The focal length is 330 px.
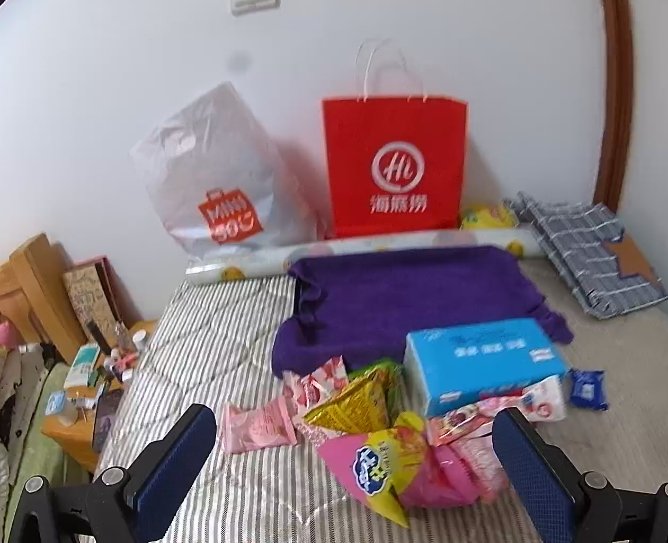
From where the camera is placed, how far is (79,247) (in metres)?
0.663

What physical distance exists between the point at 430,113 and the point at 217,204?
14.22 inches

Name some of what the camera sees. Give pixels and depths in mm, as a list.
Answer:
- cluttered bedside table [94, 378]: 582 mm
- red paper bag [396, 166]: 507 mm
- small pink packet [258, 426]: 279 mm
- blue tissue pack [486, 365]: 270 mm
- purple towel [401, 293]: 469 mm
- white plastic bag [221, 187]: 470 mm

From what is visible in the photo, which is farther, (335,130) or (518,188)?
(518,188)

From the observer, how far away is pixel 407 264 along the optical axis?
0.513 m

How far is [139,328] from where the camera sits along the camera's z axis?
2.452 feet

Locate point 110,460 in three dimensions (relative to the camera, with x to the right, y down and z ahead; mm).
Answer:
(-259, 198, 258)

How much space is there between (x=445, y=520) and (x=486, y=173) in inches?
25.43

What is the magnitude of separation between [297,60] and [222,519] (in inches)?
26.57

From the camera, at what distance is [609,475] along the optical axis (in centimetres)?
18.6

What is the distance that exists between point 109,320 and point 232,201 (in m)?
0.516

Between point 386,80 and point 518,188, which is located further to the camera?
point 518,188

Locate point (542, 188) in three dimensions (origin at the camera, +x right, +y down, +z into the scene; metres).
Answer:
(0.481, -0.212, 0.640)

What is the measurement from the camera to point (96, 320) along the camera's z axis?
693 millimetres

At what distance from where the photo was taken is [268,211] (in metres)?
0.503

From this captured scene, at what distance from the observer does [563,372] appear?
0.253 m

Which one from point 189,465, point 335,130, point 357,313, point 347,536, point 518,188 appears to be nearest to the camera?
point 189,465

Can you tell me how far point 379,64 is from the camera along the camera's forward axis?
0.519 metres
